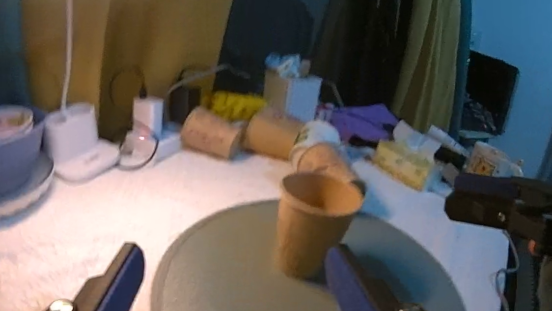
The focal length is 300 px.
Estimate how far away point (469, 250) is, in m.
0.309
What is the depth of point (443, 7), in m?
0.880
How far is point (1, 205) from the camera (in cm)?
25.6
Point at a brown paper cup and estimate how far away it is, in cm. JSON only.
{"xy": [323, 198], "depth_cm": 27.8}
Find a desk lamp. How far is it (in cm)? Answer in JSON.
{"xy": [72, 143], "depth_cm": 37.9}
